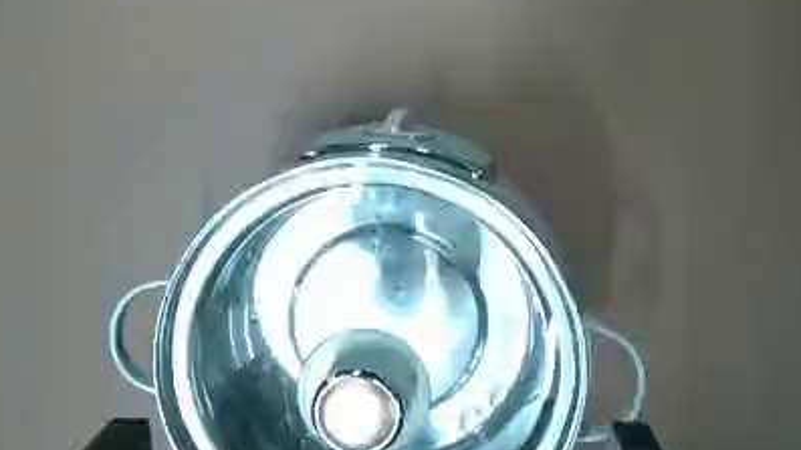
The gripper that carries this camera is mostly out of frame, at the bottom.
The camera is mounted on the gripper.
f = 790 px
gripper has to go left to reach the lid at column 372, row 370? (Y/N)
Y.
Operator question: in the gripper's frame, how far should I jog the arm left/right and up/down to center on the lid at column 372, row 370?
To center the lid at column 372, row 370 on the tool axis, the gripper moves 2.4 centimeters to the left and 8.0 centimeters down.
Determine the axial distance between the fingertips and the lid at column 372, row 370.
Moving straight along its axis, the tool tip reaches the level of the lid at column 372, row 370 after 24.0 centimeters.
